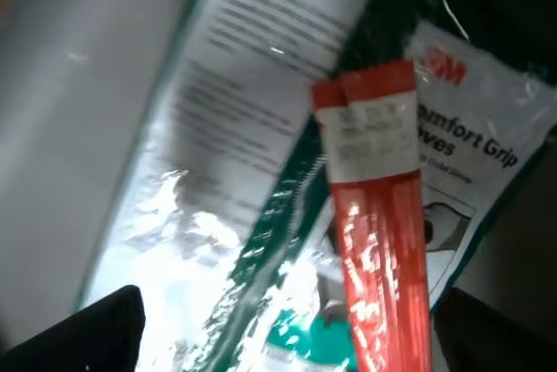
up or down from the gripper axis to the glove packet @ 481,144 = up
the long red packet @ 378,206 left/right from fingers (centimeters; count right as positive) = 3.1
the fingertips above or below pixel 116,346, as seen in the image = above
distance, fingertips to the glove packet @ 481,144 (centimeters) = 8.6
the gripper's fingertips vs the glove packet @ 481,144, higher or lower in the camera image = lower
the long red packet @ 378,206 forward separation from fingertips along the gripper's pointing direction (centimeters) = 2.5
